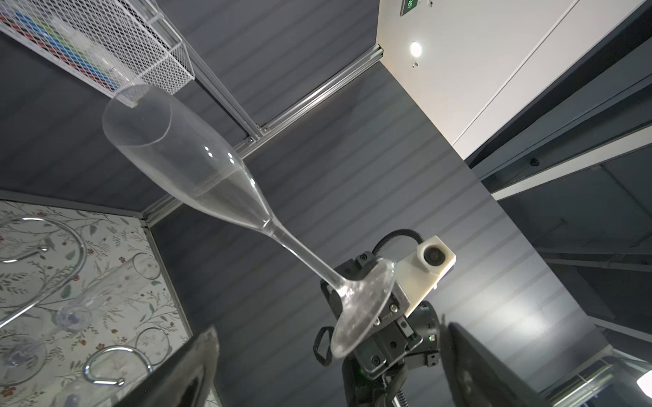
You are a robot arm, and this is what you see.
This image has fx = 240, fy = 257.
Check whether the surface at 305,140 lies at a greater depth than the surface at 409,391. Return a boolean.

True

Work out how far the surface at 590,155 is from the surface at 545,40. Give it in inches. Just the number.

29.9

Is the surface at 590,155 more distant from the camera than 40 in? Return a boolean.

True

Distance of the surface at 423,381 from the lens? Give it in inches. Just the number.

24.8

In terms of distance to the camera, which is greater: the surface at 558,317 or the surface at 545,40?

surface at 545,40

